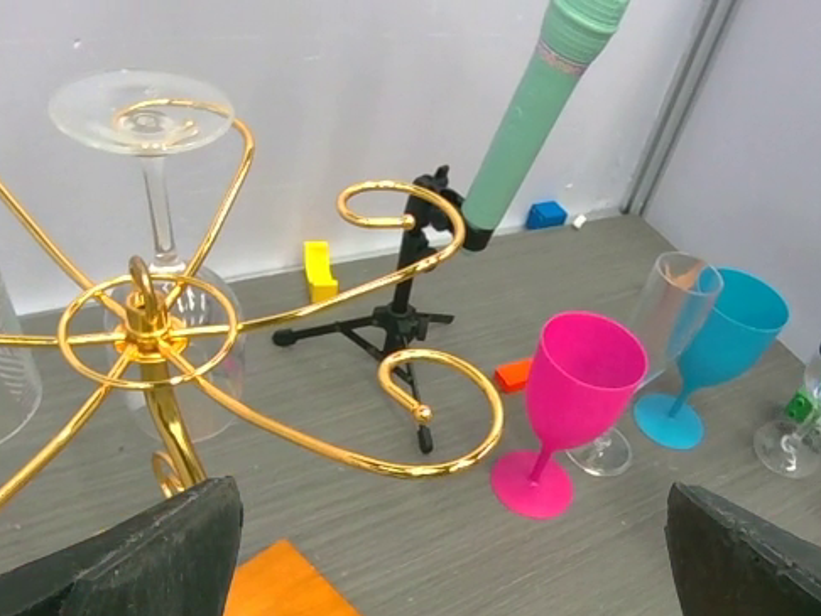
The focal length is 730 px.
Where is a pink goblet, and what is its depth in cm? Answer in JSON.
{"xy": [592, 358], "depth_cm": 57.8}
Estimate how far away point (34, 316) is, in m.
0.670
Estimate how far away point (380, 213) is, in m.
0.833
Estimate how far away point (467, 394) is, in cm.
71.6
